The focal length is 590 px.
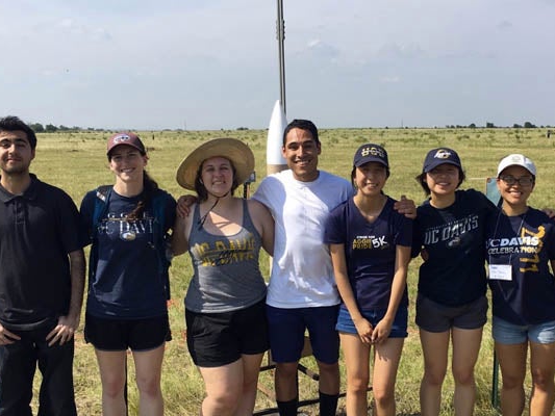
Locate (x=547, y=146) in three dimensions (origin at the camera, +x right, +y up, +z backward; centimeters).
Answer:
(1885, 434, -3985)

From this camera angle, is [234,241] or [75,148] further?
[75,148]

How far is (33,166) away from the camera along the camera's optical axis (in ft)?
93.8

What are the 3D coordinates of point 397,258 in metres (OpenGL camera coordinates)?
(0.65, -0.28, -3.18)

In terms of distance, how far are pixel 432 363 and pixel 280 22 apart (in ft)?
9.24

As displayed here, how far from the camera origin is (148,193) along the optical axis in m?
3.35

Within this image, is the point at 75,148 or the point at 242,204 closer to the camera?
the point at 242,204

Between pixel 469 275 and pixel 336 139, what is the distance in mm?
55407

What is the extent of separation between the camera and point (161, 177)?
75.4 feet

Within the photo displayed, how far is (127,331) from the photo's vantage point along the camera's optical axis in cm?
333

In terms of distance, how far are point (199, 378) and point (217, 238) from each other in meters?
2.16

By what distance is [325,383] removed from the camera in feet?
11.6

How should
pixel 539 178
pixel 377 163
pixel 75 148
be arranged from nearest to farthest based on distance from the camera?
1. pixel 377 163
2. pixel 539 178
3. pixel 75 148

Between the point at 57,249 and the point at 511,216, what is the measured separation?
2.54 meters

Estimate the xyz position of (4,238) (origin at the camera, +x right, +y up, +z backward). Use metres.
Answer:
(-1.42, -0.16, -3.25)

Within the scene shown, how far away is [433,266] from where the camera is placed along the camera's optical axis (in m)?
3.25

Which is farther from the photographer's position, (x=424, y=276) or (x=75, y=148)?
(x=75, y=148)

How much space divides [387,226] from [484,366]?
7.93ft

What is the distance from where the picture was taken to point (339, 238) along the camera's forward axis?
3203 millimetres

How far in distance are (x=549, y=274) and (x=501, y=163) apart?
0.69 metres

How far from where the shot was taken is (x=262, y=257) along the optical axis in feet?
31.3

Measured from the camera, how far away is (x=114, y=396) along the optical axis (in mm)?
3406

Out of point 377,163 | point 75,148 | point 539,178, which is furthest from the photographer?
point 75,148
